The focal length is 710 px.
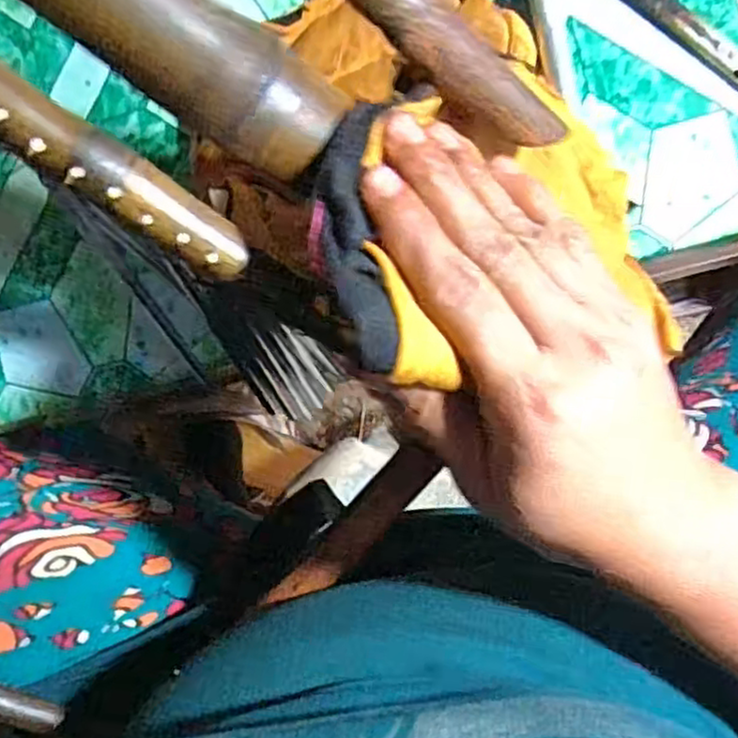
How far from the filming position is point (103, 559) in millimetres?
382

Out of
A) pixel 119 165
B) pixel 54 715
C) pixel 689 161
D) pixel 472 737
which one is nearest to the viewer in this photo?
pixel 472 737

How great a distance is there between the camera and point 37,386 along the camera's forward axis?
1.163 ft

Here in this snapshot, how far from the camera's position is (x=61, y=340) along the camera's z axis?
354mm

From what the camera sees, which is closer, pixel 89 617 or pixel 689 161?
pixel 689 161

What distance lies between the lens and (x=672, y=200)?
12.40 inches

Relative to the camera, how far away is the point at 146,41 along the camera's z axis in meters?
0.191

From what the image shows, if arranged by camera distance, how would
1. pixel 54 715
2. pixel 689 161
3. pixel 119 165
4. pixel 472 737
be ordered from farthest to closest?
pixel 54 715 → pixel 689 161 → pixel 119 165 → pixel 472 737

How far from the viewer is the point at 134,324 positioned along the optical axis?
0.347 m

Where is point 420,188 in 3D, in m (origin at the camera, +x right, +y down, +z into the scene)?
(0.015, -0.052, 0.211)

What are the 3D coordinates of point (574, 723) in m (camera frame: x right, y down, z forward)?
(0.057, 0.098, 0.189)

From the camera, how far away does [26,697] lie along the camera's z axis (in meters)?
0.346

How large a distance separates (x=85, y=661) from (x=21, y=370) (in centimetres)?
15.2

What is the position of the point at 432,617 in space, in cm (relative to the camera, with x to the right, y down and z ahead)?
(2.6, 10.1, 28.2)

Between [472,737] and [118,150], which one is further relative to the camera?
[118,150]

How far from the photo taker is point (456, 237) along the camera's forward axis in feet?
0.689

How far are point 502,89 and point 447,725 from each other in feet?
0.622

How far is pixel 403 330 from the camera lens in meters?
0.192

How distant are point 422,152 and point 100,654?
1.004 feet

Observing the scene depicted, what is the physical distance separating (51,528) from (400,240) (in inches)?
10.80

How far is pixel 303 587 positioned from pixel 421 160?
19.3cm

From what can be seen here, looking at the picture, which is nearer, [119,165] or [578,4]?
[119,165]

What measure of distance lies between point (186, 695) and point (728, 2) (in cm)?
36.9
